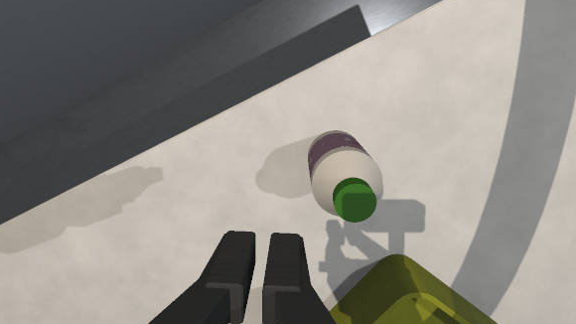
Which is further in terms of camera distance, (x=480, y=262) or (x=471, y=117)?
(x=480, y=262)

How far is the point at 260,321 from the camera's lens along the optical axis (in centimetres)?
40.5

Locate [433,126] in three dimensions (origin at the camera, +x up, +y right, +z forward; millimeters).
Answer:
(37, 153, 328)

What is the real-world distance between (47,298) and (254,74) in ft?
3.180

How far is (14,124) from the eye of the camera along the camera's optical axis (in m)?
1.105

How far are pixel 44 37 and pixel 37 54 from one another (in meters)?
0.081

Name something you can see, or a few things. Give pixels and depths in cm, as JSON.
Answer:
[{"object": "bottle", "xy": [344, 176], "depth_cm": 23.6}]

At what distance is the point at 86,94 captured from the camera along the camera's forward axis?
1202 mm

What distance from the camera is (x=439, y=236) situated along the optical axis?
1.197 feet

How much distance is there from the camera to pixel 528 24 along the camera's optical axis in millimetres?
298

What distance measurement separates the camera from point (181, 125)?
4.167ft

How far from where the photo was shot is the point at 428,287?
1.061ft

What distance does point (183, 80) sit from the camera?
1218 millimetres

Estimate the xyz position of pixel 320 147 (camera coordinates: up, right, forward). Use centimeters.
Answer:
(1.4, 3.0, 29.1)

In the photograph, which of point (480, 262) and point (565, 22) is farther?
point (480, 262)

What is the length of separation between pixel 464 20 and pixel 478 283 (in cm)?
30.3

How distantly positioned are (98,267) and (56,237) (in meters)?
0.061

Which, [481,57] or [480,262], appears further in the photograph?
[480,262]
